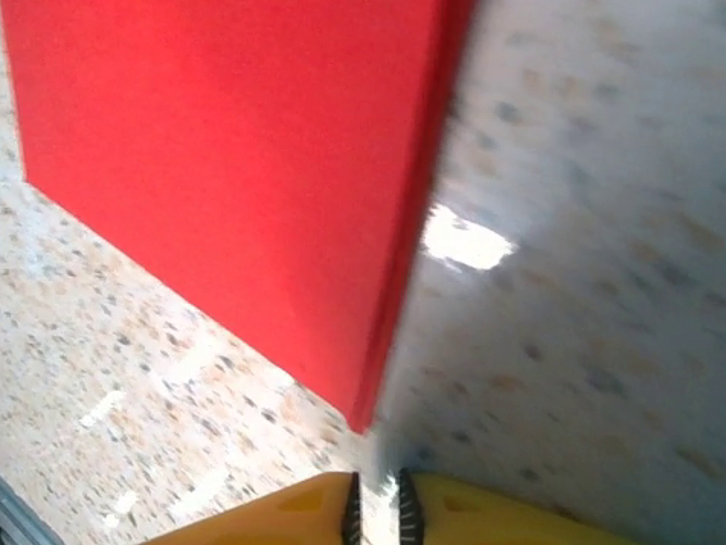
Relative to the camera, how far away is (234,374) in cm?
11.1

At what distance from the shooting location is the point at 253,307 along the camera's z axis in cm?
9.8

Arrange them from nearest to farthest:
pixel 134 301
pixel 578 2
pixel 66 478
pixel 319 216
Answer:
1. pixel 578 2
2. pixel 319 216
3. pixel 134 301
4. pixel 66 478

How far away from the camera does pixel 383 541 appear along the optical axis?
102 mm

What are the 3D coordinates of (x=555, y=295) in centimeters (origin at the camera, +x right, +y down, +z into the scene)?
(2.1, 0.3, 6.5)

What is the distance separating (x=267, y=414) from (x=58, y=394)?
97 mm

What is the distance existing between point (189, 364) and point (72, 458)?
10.0cm

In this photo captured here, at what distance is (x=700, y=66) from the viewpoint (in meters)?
0.05

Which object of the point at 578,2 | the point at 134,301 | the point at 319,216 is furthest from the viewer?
the point at 134,301

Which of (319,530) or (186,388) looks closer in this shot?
(319,530)

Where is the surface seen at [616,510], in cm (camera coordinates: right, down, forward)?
(3.0, 2.9, 7.0)

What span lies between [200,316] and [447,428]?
0.05 metres

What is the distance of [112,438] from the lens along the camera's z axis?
0.16 metres

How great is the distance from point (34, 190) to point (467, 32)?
112 mm

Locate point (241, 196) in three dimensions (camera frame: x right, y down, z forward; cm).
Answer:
(-1.8, -1.1, 9.0)

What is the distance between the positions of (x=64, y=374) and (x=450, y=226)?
13.7cm

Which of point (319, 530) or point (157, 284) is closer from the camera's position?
point (319, 530)

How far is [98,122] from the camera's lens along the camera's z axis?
107 millimetres

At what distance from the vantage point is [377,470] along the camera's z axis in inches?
3.77

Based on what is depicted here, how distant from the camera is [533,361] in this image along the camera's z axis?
0.230 ft

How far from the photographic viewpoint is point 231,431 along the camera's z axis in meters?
0.12

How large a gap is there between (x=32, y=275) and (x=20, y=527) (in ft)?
0.61

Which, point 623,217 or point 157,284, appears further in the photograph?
point 157,284
